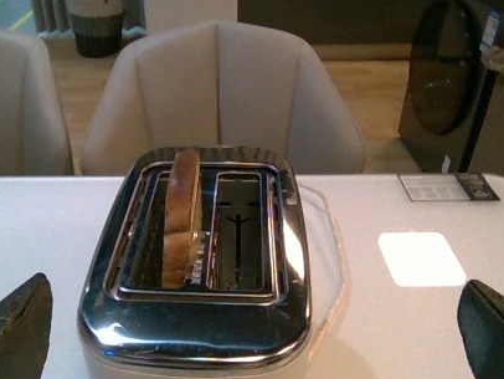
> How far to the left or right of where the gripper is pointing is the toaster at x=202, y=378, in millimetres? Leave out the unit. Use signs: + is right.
-15
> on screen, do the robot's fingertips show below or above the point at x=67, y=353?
above
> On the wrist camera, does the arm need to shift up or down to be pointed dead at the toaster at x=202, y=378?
down
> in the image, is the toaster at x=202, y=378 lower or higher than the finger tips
lower
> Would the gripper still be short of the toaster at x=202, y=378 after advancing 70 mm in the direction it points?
yes
